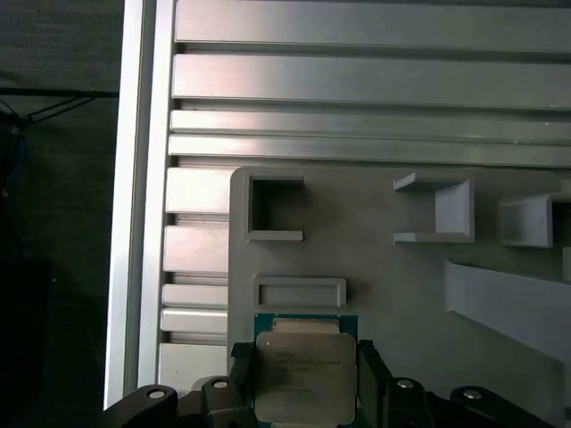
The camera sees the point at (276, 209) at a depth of 23.3 centimeters.
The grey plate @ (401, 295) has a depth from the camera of 22.9 centimeters.
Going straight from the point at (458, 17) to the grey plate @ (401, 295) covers 19.5 centimeters.
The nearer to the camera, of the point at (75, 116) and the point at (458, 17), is the point at (458, 17).
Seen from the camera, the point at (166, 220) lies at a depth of 24.4 centimeters.
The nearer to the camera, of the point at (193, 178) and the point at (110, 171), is the point at (193, 178).
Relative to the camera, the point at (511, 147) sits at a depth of 23.8 centimeters.
